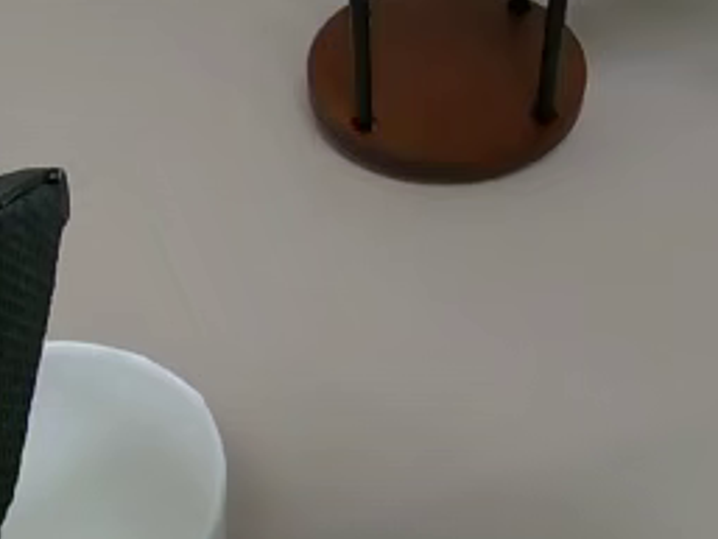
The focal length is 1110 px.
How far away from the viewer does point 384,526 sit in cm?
29.2

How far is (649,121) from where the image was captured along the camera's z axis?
398 millimetres

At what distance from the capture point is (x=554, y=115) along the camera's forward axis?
0.39 metres

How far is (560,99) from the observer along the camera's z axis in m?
0.40

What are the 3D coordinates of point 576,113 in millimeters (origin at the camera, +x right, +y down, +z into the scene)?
(78, -57, 395)

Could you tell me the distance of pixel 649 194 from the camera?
37.3cm

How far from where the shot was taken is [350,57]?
422 millimetres

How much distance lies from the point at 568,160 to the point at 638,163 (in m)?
0.02

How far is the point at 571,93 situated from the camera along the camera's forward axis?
1.315 feet

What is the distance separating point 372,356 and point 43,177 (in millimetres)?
240

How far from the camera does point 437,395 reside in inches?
12.66

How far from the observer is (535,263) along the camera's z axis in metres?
0.35

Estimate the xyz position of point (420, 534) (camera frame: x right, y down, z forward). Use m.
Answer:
(0.015, 0.067, 0.290)

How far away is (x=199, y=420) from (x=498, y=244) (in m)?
0.17

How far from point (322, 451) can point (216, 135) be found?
146 mm

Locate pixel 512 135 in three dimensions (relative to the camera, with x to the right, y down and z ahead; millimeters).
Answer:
(54, -47, 385)
